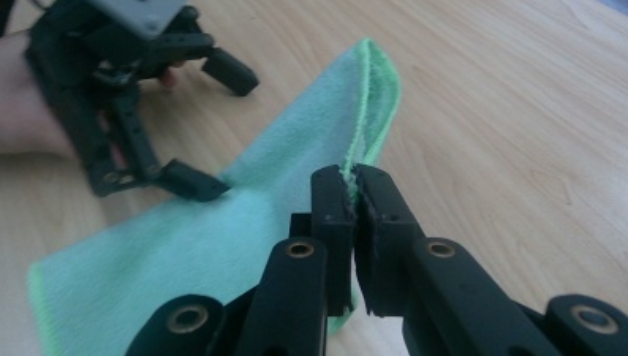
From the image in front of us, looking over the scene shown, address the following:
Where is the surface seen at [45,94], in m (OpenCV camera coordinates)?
(-0.140, -0.044, 0.179)

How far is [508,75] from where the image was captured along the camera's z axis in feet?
0.938

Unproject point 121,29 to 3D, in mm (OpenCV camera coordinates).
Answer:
(-95, -73, 168)

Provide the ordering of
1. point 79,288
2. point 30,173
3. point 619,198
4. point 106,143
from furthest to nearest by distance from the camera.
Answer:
1. point 30,173
2. point 619,198
3. point 79,288
4. point 106,143

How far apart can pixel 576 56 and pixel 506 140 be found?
4.90 inches

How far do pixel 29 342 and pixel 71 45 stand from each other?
16.4cm

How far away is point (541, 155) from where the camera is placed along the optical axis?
0.797 feet

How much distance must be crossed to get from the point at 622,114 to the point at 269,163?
27.2 cm

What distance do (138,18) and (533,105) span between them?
0.279m

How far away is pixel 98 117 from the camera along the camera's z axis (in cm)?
18.2

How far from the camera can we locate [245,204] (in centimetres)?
22.3

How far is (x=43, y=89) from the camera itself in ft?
0.585

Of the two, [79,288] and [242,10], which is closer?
[79,288]

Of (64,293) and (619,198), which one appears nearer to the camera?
(64,293)

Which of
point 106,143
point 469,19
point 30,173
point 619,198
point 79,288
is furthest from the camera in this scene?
point 469,19

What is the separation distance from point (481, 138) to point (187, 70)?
249 mm

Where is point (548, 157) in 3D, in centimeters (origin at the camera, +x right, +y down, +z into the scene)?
(16.8, -1.5, 24.2)

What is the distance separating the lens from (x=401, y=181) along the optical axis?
0.237 meters

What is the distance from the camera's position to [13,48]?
0.637 feet

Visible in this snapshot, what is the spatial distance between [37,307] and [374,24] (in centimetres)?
33.5

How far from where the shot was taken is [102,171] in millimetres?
177

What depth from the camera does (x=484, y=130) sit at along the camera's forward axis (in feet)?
0.841

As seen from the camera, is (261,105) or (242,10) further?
(242,10)
